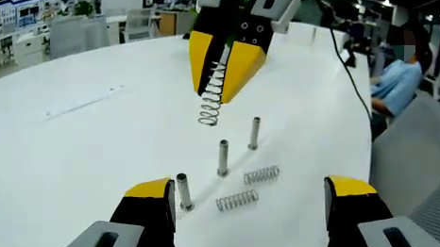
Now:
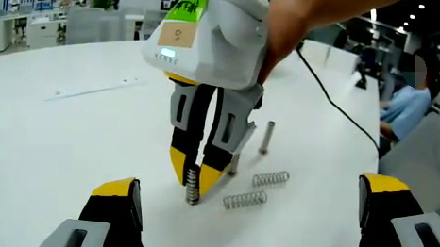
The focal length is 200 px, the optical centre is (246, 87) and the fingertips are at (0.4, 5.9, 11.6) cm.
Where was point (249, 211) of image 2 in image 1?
[242, 211]
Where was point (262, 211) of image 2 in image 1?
[256, 209]
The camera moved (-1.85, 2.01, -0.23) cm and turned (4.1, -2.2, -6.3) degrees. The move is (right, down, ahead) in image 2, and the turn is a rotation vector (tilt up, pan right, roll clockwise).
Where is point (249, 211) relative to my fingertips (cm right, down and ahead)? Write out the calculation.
Same point in image 1: (242, 211)
Lens distortion: large, but it has little effect on this depth
Corrected for the turn = (242, 211) rotated by (-4.1, 2.2, 6.3) degrees = (235, 231)
Parallax in y = 231 − 211 = 20 px
Pixels from centre = 231 − 87 = 144 px
Depth = (focal length × move down − pixels from centre × move ahead) ÷ parallax = (200 × 2.01 − 144 × (-0.23)) ÷ 20 = (402 − (-33.12)) ÷ 20 = 435.12 ÷ 20 = 21.8 cm
Right of the camera ≈ 0.3 cm
Down from the camera ≈ 15.8 cm
Offset = (right, down, depth) − fingertips = (0.3, 15.8, 21.8) − (0.4, 5.9, 11.6) = (-0.1, 9.9, 10.2) cm
Between the fingers? no
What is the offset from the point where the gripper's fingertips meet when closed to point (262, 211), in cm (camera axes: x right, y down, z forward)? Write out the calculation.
Same point in image 1: (256, 209)
Lens distortion: large, but it has little effect on this depth
Corrected for the turn = (256, 209) rotated by (-4.1, 2.2, 6.3) degrees = (249, 231)
Parallax in y = 231 − 211 = 20 px
Pixels from centre = 231 − 87 = 144 px
Depth = (focal length × move down − pixels from centre × move ahead) ÷ parallax = (200 × 2.01 − 144 × (-0.23)) ÷ 20 = (402 − (-33.12)) ÷ 20 = 435.12 ÷ 20 = 21.8 cm
Right of the camera ≈ 2.1 cm
Down from the camera ≈ 15.8 cm
Offset = (right, down, depth) − fingertips = (2.1, 15.8, 21.8) − (0.4, 5.9, 11.6) = (1.7, 9.9, 10.2) cm
Between the fingers? no
